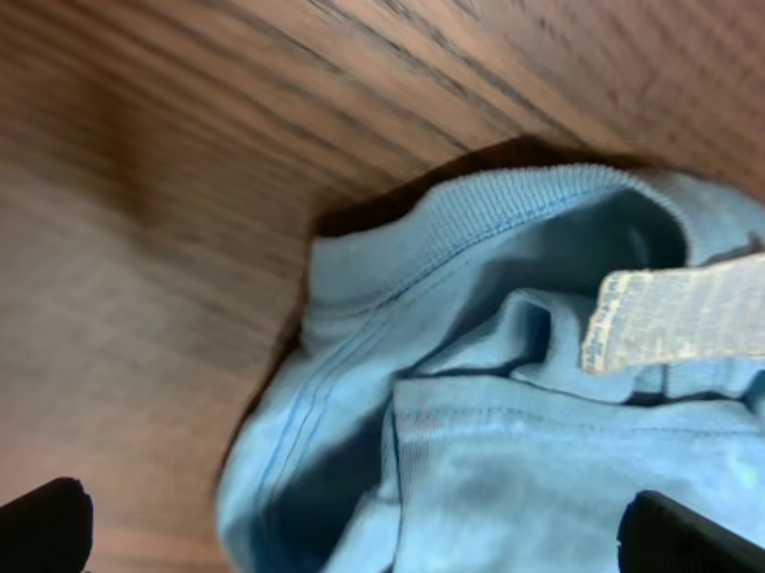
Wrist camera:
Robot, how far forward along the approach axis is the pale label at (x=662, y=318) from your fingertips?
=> 1.5 inches
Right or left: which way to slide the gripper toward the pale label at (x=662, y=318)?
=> Right
